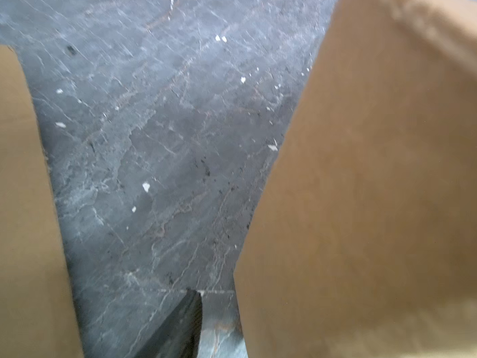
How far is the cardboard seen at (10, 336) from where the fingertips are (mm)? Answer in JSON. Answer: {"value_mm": 126}
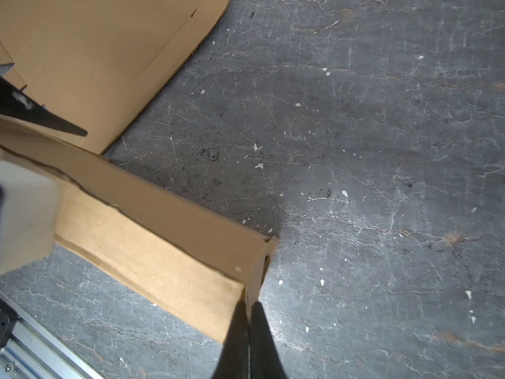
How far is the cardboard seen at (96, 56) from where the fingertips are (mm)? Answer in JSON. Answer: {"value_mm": 440}
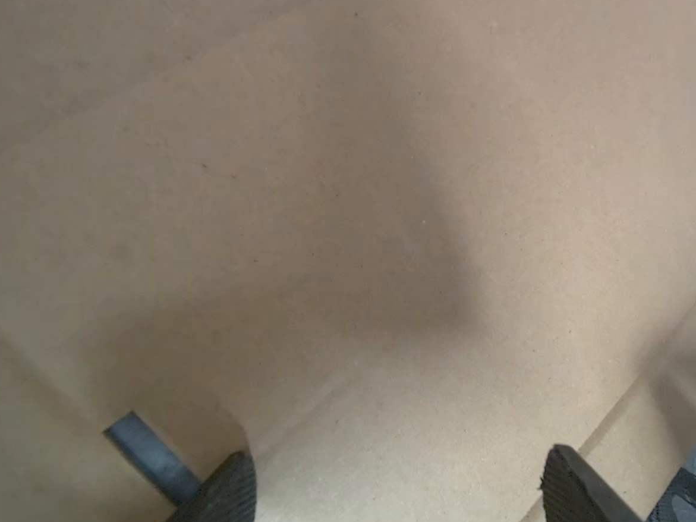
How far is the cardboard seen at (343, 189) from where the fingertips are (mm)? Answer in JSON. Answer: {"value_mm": 67}
